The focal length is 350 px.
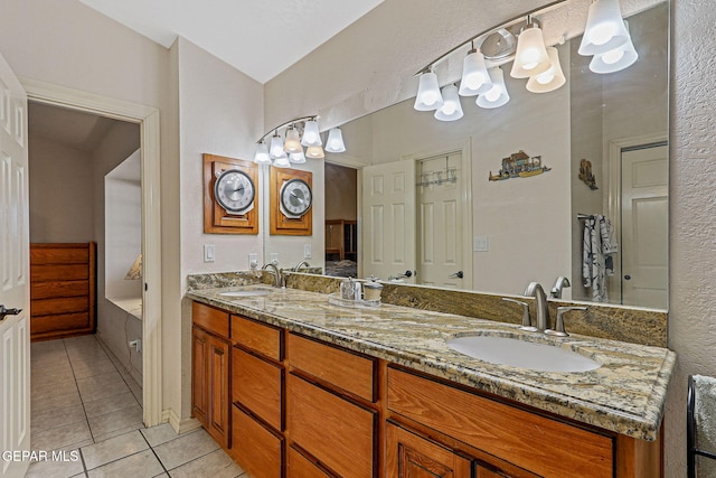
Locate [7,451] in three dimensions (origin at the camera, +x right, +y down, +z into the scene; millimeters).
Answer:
(-1526, 925, 1519)

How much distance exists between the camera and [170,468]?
1.83 metres

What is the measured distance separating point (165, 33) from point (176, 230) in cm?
127

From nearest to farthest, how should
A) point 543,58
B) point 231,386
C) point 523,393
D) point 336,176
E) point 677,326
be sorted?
point 523,393
point 677,326
point 543,58
point 231,386
point 336,176

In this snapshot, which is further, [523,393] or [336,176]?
[336,176]

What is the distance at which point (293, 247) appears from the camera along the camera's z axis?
255cm

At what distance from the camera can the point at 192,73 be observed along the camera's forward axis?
2316 mm

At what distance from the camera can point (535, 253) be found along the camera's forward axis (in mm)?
1336

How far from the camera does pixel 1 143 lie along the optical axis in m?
1.49

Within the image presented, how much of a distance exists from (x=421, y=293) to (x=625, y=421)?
104cm

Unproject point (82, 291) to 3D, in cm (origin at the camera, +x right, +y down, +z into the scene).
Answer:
(-356, 68, 450)

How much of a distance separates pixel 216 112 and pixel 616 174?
2.34 m

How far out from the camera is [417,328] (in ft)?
4.12

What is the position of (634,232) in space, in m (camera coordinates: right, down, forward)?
(0.87, -0.02, 1.09)

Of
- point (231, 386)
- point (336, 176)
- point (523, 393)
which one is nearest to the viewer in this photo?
point (523, 393)

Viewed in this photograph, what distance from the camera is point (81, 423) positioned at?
226cm

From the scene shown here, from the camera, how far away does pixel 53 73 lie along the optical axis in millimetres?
1996

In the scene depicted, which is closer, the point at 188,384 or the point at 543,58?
the point at 543,58

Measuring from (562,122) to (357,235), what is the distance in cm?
119

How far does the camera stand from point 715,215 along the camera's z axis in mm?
935

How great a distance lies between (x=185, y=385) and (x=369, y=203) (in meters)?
1.68

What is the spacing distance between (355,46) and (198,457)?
2.48 m

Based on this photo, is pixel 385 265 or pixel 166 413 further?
pixel 166 413
